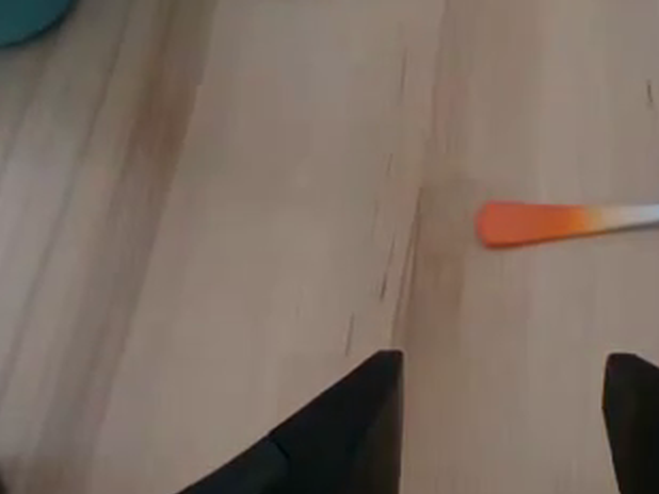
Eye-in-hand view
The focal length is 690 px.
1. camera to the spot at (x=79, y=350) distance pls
Maybe 291mm.
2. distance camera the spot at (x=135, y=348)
283mm from the camera.
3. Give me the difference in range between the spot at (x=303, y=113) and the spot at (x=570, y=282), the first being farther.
70mm, approximately.
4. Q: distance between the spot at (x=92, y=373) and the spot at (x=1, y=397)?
Looks like 40mm.
